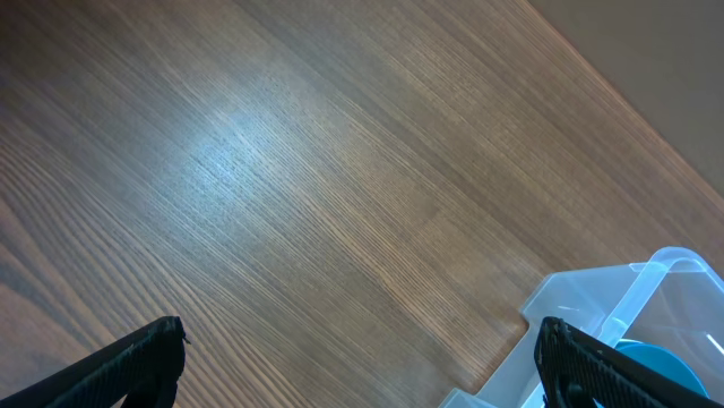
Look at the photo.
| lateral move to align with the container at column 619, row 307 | right by 18.2 cm |
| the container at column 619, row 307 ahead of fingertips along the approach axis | 12.9 cm |
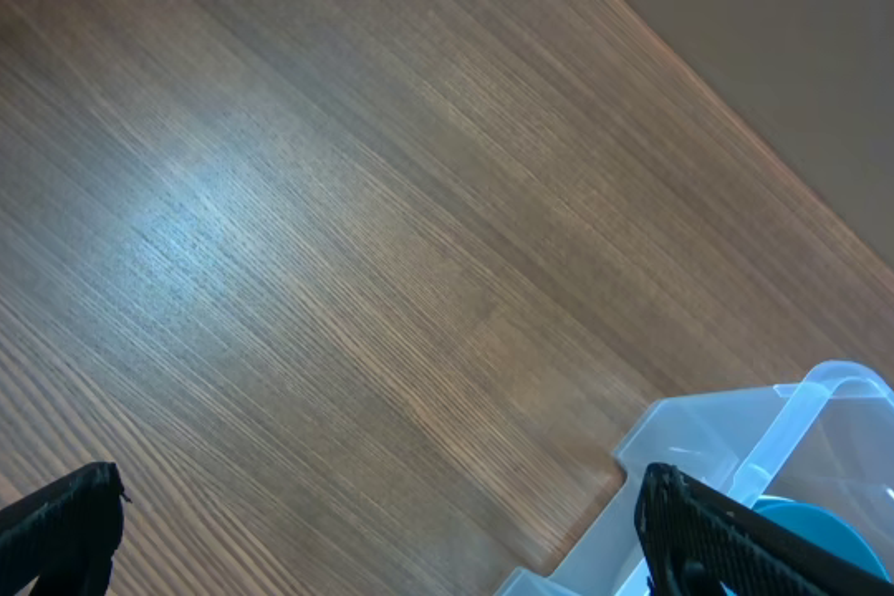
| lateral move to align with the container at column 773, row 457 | right by 18.7 cm |
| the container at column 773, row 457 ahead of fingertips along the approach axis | 12.5 cm |
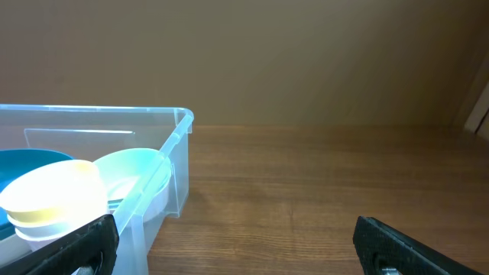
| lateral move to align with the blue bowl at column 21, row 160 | left by 34.6 cm |
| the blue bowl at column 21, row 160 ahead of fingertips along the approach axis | 25.7 cm |
